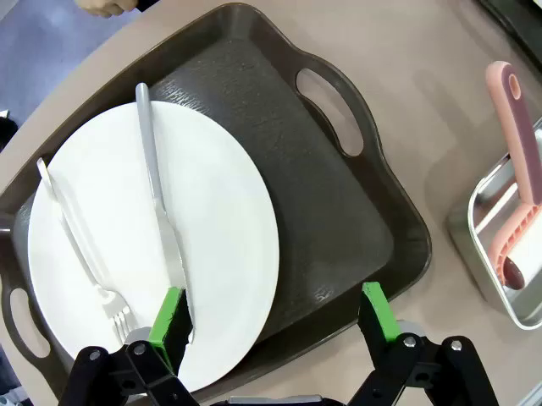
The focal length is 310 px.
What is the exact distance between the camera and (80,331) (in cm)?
23.4

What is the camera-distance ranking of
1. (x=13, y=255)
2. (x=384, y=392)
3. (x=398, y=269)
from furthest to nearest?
(x=13, y=255), (x=398, y=269), (x=384, y=392)

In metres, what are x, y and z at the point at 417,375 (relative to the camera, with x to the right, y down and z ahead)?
(0.052, 0.059, 0.088)

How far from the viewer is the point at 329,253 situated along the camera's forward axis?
229 millimetres

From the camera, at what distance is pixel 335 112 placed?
0.798 ft

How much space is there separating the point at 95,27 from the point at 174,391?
2.053 metres

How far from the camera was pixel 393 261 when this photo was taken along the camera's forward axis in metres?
0.218

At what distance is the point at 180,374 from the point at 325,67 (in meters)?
0.269

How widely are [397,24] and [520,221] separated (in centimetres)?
21.0

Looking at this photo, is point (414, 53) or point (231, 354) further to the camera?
point (414, 53)

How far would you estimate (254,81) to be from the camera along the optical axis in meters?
0.250

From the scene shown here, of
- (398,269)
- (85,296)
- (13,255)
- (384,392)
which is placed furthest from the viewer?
(13,255)

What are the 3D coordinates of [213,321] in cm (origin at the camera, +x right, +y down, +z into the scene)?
(-4.3, 8.7, 22.1)

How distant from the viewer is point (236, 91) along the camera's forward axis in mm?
250

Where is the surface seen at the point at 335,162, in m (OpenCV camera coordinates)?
(0.051, -0.035, 0.235)

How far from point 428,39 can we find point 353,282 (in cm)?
23.9

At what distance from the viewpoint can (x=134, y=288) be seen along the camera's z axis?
0.236 meters

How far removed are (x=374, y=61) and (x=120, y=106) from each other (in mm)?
232

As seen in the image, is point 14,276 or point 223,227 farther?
point 14,276

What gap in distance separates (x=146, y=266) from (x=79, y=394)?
0.175m

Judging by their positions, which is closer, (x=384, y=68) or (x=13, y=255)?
(x=384, y=68)

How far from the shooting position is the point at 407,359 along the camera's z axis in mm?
83

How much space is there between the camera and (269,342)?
0.223m
